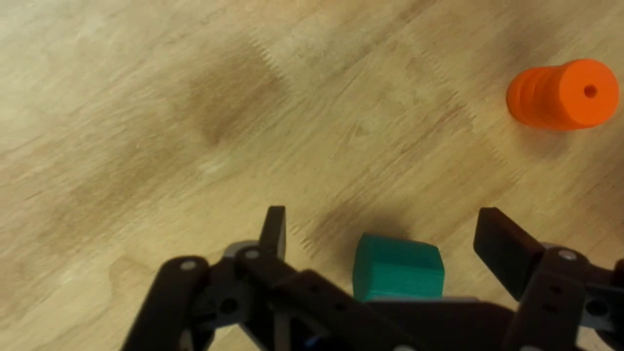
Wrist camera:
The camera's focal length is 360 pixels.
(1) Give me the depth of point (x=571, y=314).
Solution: Around 8.2cm.
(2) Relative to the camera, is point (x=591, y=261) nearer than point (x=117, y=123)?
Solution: No.
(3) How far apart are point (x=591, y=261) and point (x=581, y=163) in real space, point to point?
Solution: Estimated: 6.4cm.
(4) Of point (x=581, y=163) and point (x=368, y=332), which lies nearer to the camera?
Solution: Closer: point (x=368, y=332)
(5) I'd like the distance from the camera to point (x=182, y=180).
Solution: Looks like 20.2cm.
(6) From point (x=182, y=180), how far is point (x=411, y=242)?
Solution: They're about 13.4cm apart.
